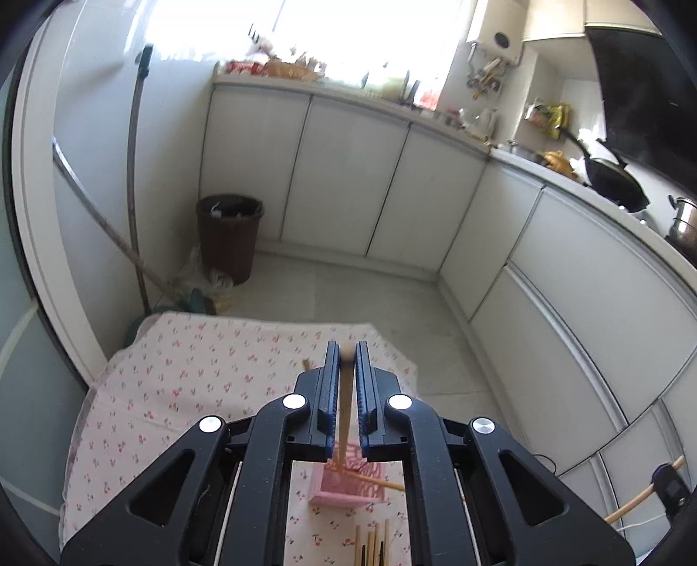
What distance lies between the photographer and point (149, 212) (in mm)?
616

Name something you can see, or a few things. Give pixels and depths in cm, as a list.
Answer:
- wooden chopstick (346, 405): 12.1 cm
- pink slotted holder (346, 481): 25.0 cm
- cherry-print tablecloth (196, 370): 38.6 cm
- mop handle (131, 174): 37.8 cm
- dark waste bin (229, 235): 82.4 cm

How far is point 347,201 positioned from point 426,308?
600mm

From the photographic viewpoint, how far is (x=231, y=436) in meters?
0.070

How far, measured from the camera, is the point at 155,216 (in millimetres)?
662

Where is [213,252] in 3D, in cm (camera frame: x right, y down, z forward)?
(-47.5, -11.3, 86.0)

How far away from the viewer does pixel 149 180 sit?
1.861 ft

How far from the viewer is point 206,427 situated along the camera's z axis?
0.063 metres

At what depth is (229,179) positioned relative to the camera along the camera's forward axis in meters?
0.969

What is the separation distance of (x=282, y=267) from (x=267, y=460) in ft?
3.796

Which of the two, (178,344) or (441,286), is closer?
(178,344)

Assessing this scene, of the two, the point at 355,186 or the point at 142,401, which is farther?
the point at 355,186

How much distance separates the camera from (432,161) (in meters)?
1.008

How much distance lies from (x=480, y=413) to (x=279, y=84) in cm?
137.8

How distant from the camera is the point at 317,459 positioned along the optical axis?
0.222 feet

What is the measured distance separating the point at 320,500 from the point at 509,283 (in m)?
0.900

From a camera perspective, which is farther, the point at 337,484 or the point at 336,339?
the point at 336,339

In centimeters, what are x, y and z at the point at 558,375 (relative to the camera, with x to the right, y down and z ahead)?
(60.3, 26.2, 56.4)
